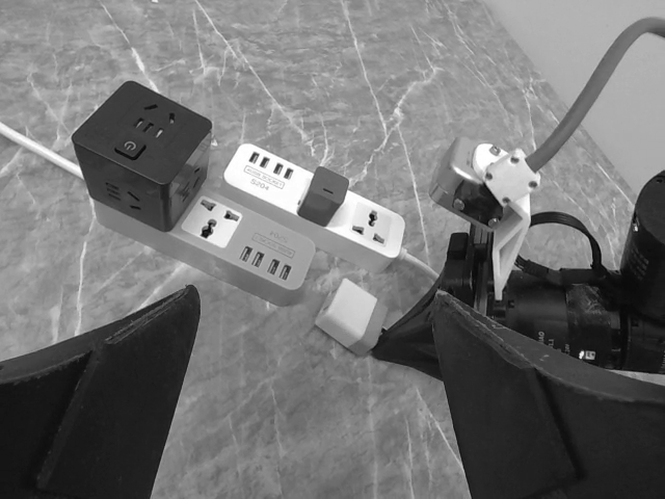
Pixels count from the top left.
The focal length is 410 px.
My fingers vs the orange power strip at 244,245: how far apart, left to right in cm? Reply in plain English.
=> 5.9 centimetres left, approximately.
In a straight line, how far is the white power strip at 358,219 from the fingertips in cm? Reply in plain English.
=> approx 20.5 centimetres
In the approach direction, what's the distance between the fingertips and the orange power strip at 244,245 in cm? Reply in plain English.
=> 10.9 centimetres or so.
